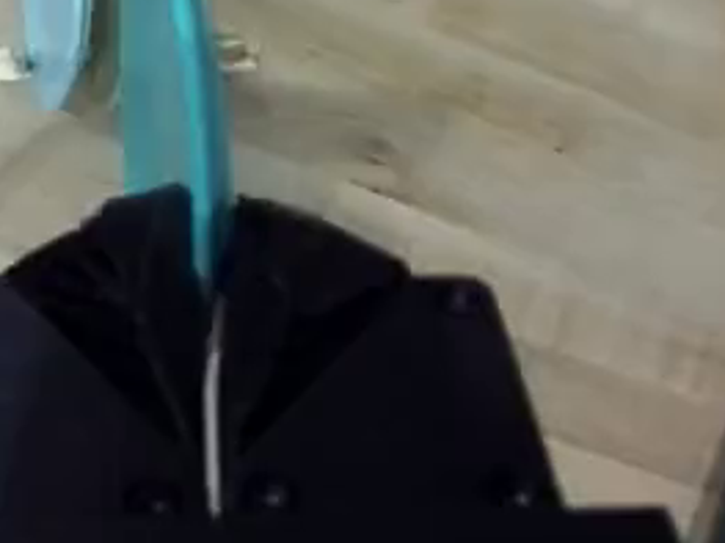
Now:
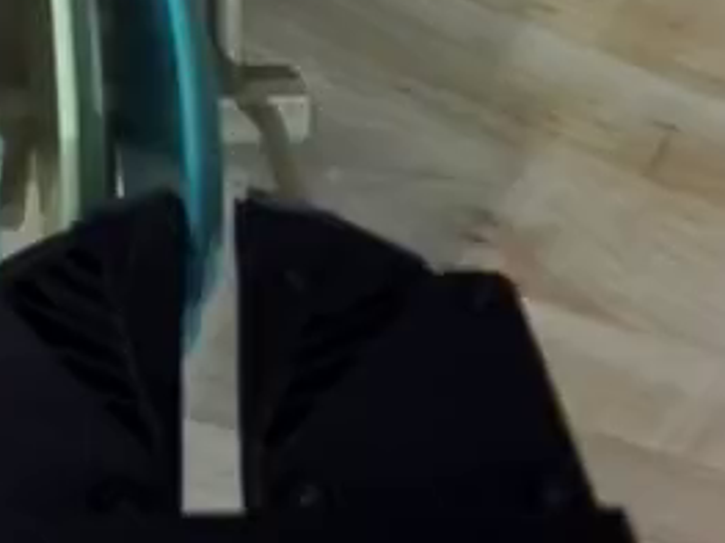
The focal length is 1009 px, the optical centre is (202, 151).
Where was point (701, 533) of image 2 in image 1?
[584, 423]
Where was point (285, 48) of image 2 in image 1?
[237, 23]
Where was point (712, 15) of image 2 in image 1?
[490, 5]
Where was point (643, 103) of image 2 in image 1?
[462, 63]
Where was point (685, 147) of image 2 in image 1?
[494, 93]
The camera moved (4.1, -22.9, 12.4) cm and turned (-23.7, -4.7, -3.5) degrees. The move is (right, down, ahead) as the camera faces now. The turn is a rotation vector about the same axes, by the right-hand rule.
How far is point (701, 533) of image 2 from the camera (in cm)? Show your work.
Match in image 1: (584, 423)
Lens distortion: small
Without the rotation = (584, 423) rotated by (23.7, 4.7, 3.5) degrees = (665, 26)
Disparity in y = 26 - 533 = -507 px
Pixels from centre = 26 - 151 = -125 px
Depth = (focal length · move down - pixels from centre · move ahead) / disparity = (1009 · (-22.9) - (-125) · 12.4) / (-507) = (-23106.1 - (-1550)) / (-507) = -21556.1 / (-507) = 42.5 cm
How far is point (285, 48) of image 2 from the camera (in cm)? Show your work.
Match in image 1: (237, 23)
Lens distortion: small
Without the rotation = (237, 23) rotated by (23.7, 4.7, 3.5) degrees = (357, -451)
Disparity in y = -451 - 48 = -499 px
Pixels from centre = -451 - 151 = -602 px
Depth = (focal length · move down - pixels from centre · move ahead) / disparity = (1009 · (-22.9) - (-602) · 12.4) / (-499) = (-23106.1 - (-7464.8)) / (-499) = -15641.3 / (-499) = 31.3 cm
